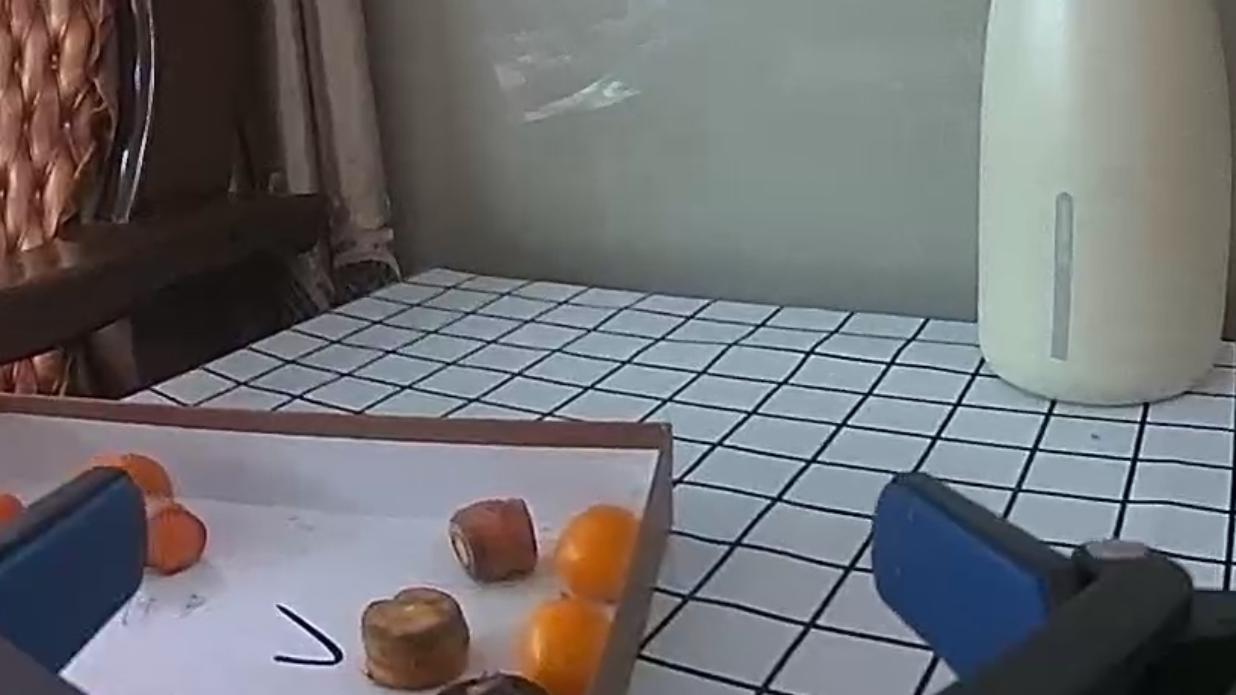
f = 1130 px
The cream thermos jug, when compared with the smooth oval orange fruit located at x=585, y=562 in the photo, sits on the right.
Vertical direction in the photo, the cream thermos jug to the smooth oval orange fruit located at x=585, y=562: down.
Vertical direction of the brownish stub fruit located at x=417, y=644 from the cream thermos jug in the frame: down
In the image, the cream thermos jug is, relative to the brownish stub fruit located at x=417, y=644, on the right.
